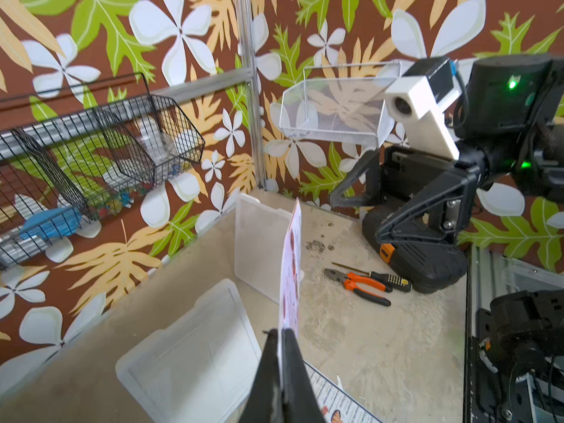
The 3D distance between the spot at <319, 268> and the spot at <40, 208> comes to 599 millimetres.
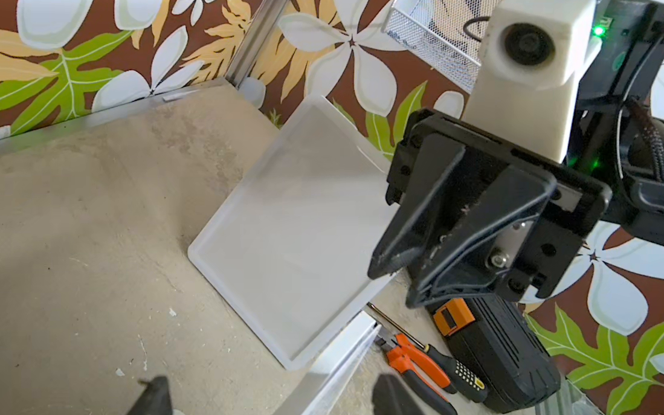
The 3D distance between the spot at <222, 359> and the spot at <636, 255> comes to 645 millimetres.
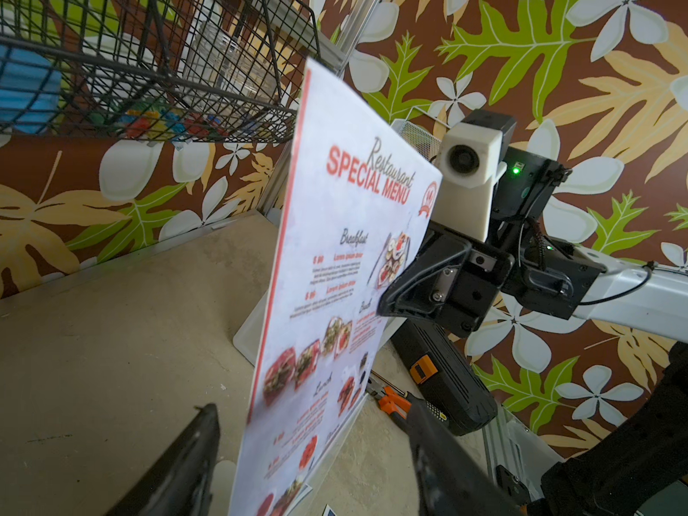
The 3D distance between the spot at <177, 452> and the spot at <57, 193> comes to 378 millimetres.
